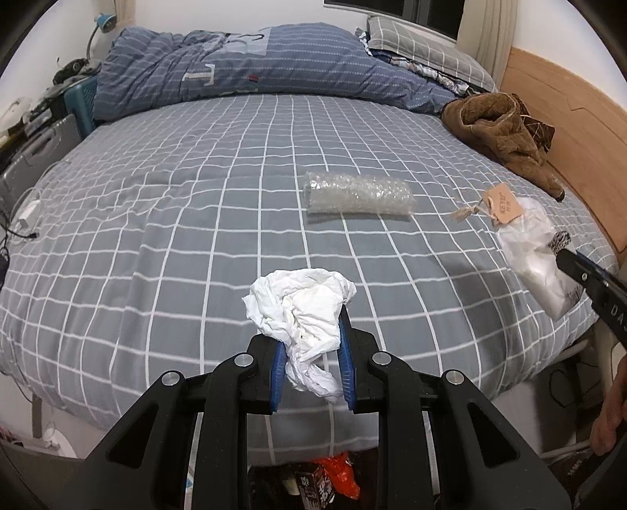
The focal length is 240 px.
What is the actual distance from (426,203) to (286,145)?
26.8 cm

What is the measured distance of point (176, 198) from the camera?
28.4cm

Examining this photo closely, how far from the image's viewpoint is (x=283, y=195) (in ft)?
0.998

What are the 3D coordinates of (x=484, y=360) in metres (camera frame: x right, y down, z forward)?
(0.170, 0.101, 0.175)

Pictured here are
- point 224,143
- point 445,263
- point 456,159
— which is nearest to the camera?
point 445,263

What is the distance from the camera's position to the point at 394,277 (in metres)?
0.229

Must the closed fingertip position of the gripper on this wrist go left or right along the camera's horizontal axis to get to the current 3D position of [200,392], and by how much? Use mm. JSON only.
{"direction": "left", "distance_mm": 35}

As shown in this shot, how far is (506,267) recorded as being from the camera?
25.3 centimetres

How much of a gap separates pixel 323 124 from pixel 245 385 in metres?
0.583

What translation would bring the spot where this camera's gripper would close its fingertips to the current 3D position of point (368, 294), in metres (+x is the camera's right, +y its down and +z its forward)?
(0.053, -0.002, 0.084)

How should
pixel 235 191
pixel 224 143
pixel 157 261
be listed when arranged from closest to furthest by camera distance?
pixel 157 261
pixel 235 191
pixel 224 143

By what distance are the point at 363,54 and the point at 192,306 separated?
965 millimetres

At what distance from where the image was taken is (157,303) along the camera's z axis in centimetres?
18.2

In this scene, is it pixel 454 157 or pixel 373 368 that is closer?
pixel 373 368

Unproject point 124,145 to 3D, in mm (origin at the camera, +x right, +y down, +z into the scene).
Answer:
(-489, -295, 437)

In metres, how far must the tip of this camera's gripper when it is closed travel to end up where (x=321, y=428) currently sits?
0.099

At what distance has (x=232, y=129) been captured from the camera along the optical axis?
469 mm

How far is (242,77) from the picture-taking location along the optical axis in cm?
63.9

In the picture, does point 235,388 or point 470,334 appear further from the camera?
point 470,334

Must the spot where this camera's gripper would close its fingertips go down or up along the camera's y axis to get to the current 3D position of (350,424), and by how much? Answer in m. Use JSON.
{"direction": "down", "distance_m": 0.095}

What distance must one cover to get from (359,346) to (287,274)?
1.72 inches

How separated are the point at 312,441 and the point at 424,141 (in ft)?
2.177

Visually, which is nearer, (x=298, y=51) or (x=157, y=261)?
(x=157, y=261)

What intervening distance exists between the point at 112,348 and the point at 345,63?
0.961 metres

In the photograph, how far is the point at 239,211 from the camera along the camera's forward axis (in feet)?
0.912

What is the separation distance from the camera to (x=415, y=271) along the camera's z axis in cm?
23.5

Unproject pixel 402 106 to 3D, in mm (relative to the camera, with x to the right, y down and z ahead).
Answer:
(354, -589, 756)
